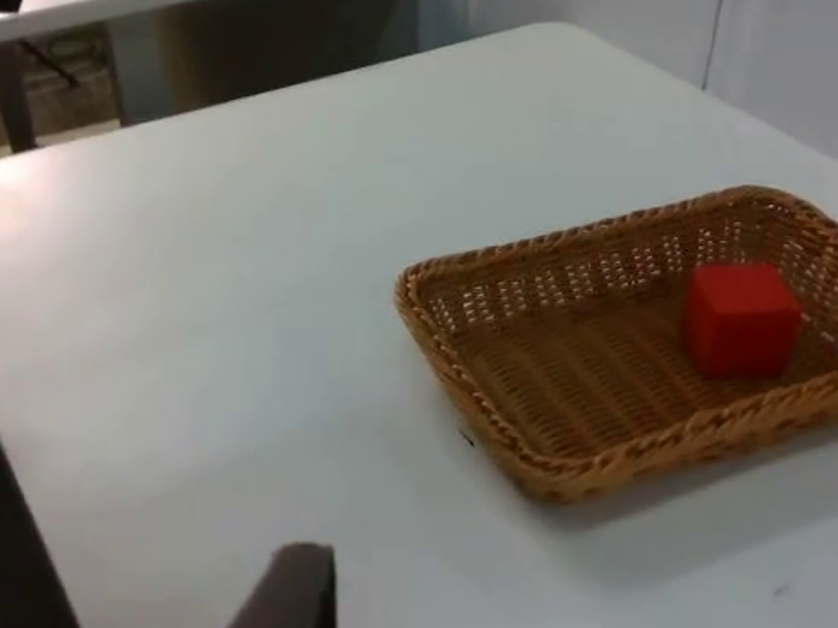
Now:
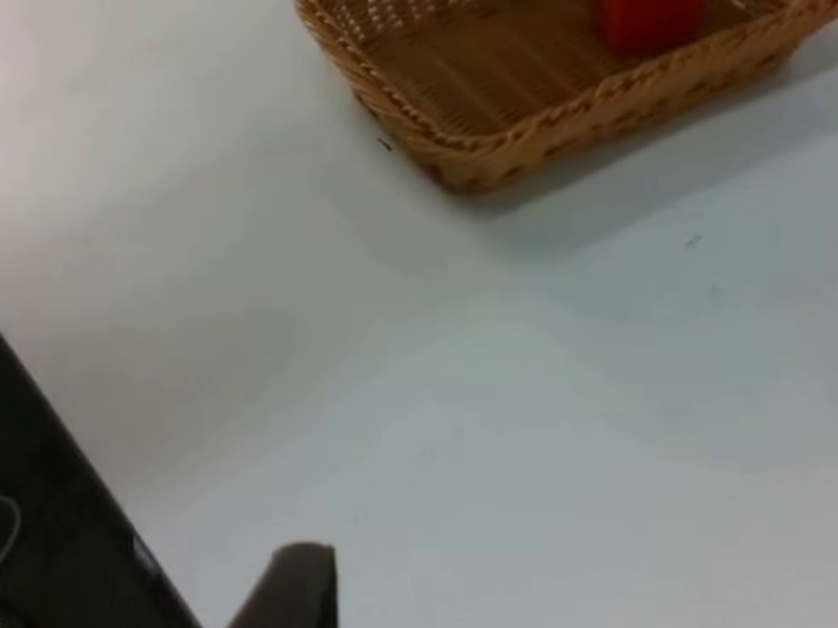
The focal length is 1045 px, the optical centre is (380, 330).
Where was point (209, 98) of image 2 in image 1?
[299, 368]
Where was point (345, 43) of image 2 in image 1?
[438, 342]
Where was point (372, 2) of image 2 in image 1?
[467, 297]
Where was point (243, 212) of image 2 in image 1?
[319, 494]
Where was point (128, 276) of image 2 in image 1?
[197, 550]
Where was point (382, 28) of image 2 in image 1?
[474, 321]
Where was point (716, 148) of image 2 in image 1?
[803, 487]
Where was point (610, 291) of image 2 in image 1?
out of view
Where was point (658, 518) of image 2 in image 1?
out of view
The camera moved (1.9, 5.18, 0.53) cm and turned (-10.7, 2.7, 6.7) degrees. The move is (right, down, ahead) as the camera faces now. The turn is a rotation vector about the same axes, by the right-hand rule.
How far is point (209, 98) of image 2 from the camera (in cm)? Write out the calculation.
In image 1: (299, 368)
Lens distortion: small
With the camera's turn undone = (299, 368) rotated by (10.7, -2.7, -6.7) degrees = (242, 184)
Shift in y = 184 - 98 = 86 px
Pixels from centre = 184 - 330 = -146 px
Depth = (focal length * move down - pixels from centre * move ahead) / shift = (1045 * 5.18 - (-146) * 0.53) / 86 = (5413.1 - (-77.38)) / 86 = 5490.48 / 86 = 63.8 cm
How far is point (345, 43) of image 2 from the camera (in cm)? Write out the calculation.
In image 1: (438, 342)
Lens distortion: small
With the camera's turn undone = (438, 342) rotated by (10.7, -2.7, -6.7) degrees = (379, 141)
Shift in y = 141 - 43 = 98 px
Pixels from centre = 141 - 330 = -189 px
Depth = (focal length * move down - pixels from centre * move ahead) / shift = (1045 * 5.18 - (-189) * 0.53) / 98 = (5413.1 - (-100.17)) / 98 = 5513.27 / 98 = 56.3 cm
